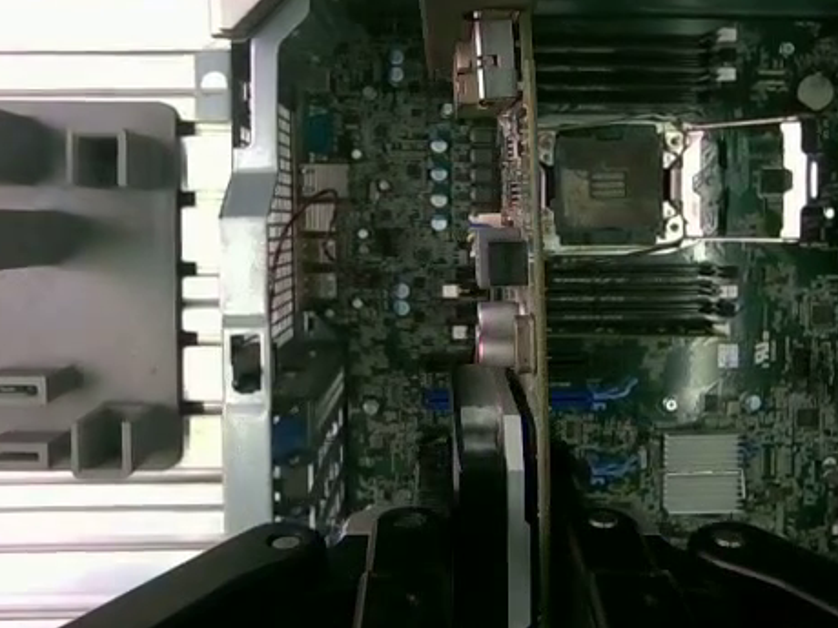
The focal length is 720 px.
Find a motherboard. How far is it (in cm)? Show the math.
Position in the image: (689, 161)
Opposite edges: (580, 30), (580, 459)
Span in pixels = 459 − 30 = 429 px
Actual span ≈ 23.4 cm
Distance from the camera = focal length × actual span ÷ span in pixels = 720 × 23.4 ÷ 429 = 39.3 cm
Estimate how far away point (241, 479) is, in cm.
24.1
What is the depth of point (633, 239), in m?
0.39
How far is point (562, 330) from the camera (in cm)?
39.1
